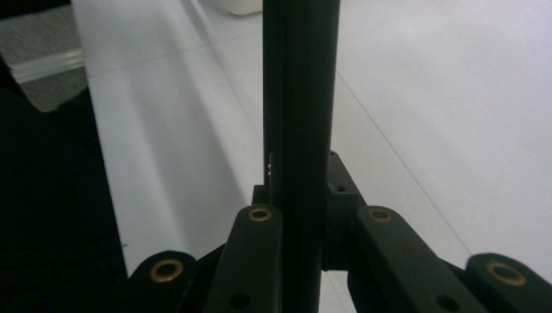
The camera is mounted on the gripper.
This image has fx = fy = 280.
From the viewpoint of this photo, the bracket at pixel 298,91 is 68mm away.
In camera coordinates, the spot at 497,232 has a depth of 193mm.
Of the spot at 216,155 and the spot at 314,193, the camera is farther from the spot at 216,155.
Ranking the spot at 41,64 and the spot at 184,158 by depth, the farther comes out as the spot at 41,64.
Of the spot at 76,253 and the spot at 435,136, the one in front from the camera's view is the spot at 76,253.
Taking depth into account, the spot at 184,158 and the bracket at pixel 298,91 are 159mm apart.
